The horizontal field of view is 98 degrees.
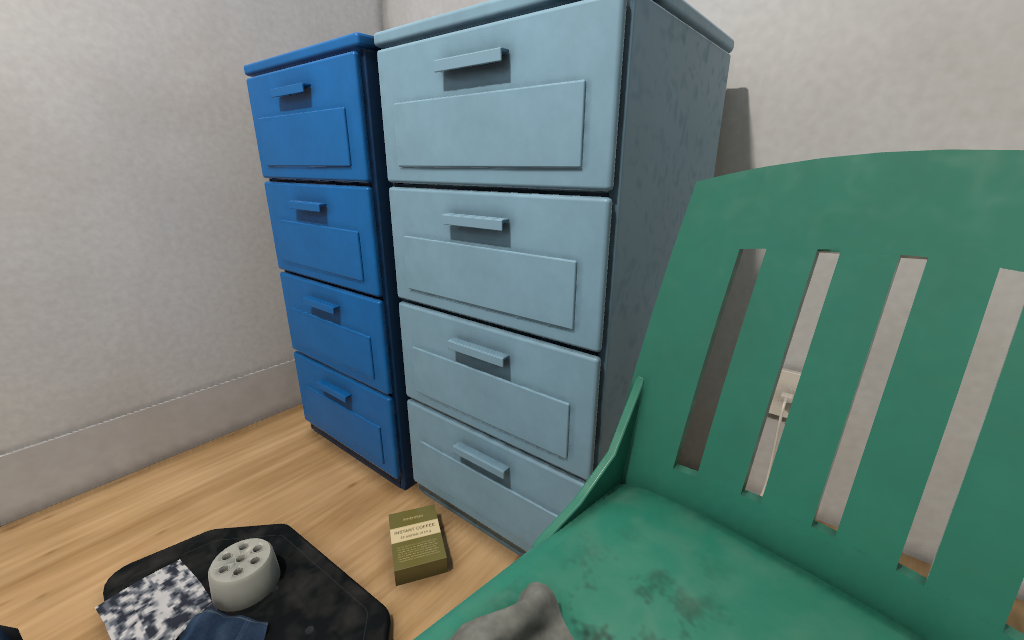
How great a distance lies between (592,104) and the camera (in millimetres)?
590

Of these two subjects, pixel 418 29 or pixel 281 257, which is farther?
pixel 281 257

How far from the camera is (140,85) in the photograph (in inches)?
42.54

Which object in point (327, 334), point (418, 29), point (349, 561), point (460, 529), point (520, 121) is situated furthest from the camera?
point (327, 334)

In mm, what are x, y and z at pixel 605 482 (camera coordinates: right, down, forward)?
(110, 191, 527)

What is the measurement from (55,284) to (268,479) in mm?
670

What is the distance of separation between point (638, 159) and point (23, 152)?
50.04 inches

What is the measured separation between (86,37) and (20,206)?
400 mm

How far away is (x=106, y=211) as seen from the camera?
3.540 ft

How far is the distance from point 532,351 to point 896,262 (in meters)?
0.492

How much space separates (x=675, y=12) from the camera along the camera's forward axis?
63.7 cm

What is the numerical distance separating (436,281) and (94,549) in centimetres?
96.8

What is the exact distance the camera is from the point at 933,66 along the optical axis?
0.760 m

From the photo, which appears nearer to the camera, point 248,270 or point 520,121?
point 520,121

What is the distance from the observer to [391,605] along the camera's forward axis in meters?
0.857

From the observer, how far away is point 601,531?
47.5cm

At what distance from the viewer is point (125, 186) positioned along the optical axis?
1.097m

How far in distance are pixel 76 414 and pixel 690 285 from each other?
56.93 inches

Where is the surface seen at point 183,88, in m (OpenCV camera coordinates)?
(-0.840, -0.592, 1.146)

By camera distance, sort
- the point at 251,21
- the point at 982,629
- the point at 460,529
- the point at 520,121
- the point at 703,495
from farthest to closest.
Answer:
1. the point at 251,21
2. the point at 460,529
3. the point at 520,121
4. the point at 703,495
5. the point at 982,629

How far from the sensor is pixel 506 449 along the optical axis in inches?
34.51

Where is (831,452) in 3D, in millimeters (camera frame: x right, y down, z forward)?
(302, 125, 424)

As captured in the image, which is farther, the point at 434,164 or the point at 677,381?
the point at 434,164
